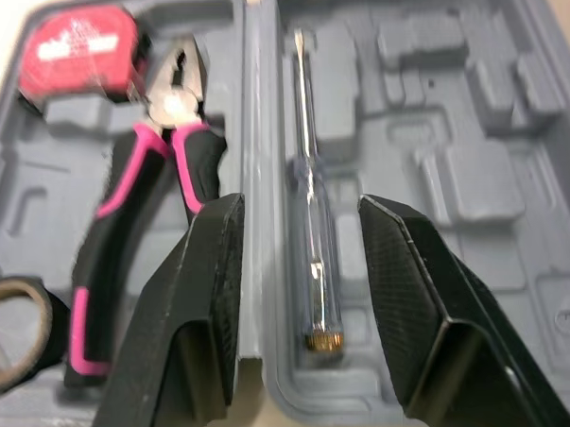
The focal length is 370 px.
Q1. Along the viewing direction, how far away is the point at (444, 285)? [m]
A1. It's roughly 0.060 m from the lens.

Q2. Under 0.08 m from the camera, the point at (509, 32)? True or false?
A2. False

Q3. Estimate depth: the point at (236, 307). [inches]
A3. It's roughly 3.0 in from the lens.

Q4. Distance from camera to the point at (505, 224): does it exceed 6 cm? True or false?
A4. True

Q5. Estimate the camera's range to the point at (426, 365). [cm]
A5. The camera is 6.2 cm from the point at (426, 365).

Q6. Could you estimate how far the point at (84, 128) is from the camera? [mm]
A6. About 167 mm.

